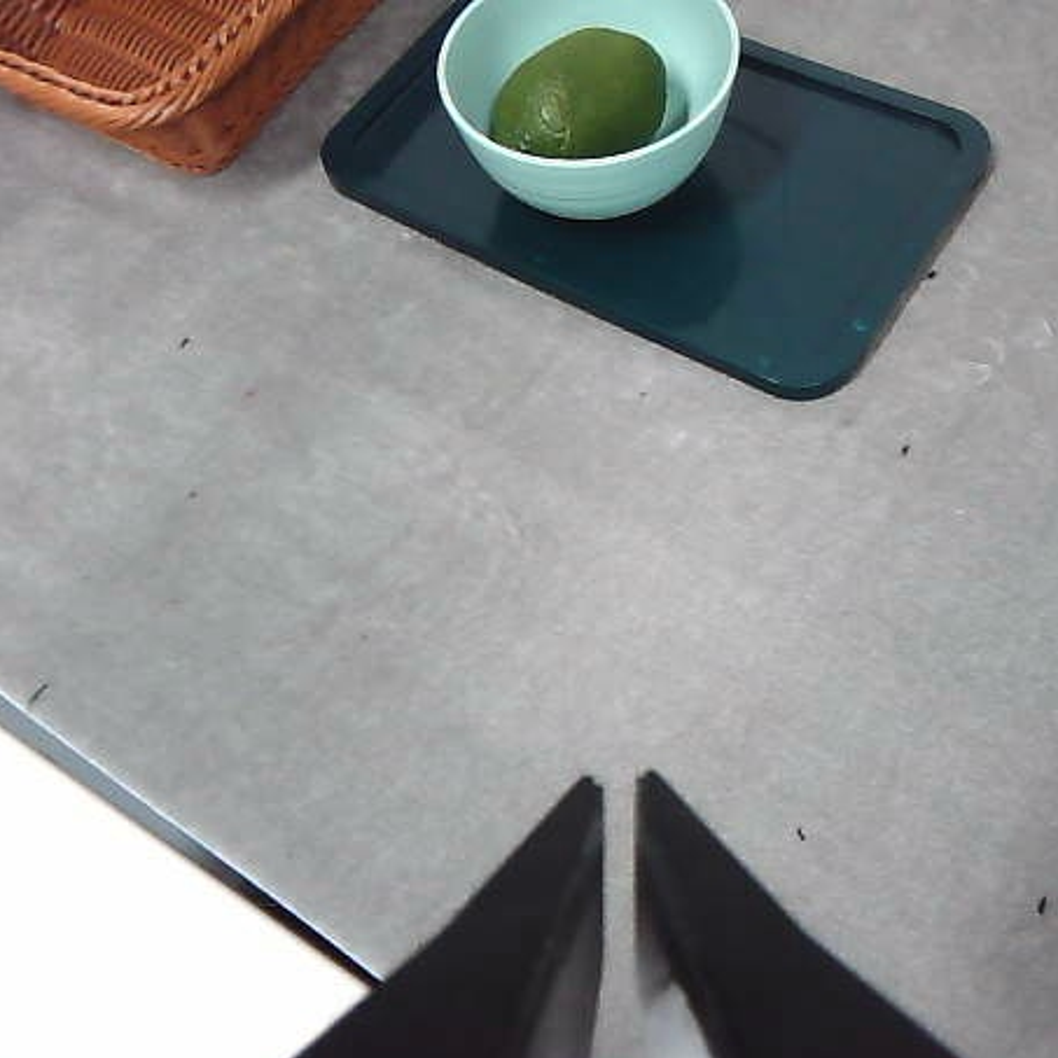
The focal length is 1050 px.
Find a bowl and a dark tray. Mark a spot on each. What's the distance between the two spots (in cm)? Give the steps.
Bowl: at (697, 36), depth ≈ 44.2 cm
Dark tray: at (774, 267), depth ≈ 43.7 cm
Gap across the image ≈ 10.3 cm
Depth gap = 44.2 - 43.7 = 0.5 cm
Straight-line distance = √(gap across the image² + depth gap²) = √(10.3² + 0.5²) = 10.3 cm
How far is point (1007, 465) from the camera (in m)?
0.392
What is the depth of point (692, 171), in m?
0.436
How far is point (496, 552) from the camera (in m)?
0.392
